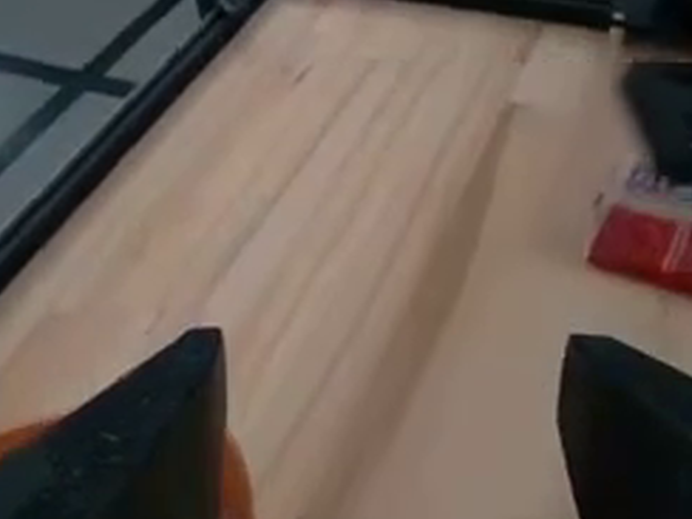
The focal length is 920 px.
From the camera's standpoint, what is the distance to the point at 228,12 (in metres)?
0.818

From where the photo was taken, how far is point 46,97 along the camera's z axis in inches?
95.55

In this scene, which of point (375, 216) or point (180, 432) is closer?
point (180, 432)

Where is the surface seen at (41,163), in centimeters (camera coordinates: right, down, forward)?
(-74.8, -23.7, 221.9)

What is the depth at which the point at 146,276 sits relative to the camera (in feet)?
1.999

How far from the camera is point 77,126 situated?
2.330 m

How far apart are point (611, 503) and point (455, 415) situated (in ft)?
1.430

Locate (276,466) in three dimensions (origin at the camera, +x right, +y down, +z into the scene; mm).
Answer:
(-38, 112, 502)

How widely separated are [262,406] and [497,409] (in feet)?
0.437

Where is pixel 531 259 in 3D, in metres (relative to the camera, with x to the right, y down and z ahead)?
(0.121, 0.000, 0.605)

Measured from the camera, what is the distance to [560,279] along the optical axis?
1.942ft

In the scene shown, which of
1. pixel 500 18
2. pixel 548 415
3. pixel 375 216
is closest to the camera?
pixel 548 415

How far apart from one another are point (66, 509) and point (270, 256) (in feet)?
1.822

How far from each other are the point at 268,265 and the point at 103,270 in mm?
111

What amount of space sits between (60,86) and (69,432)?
254.5 cm

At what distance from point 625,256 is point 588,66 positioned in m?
0.239

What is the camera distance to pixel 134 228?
64.1cm

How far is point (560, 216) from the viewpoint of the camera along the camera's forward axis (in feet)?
2.077

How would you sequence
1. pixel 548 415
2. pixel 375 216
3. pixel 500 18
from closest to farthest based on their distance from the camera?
1. pixel 548 415
2. pixel 375 216
3. pixel 500 18

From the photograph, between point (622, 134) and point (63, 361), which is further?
point (622, 134)

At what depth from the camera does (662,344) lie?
0.550 m

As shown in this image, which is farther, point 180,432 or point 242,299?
point 242,299

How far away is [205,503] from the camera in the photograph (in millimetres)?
94
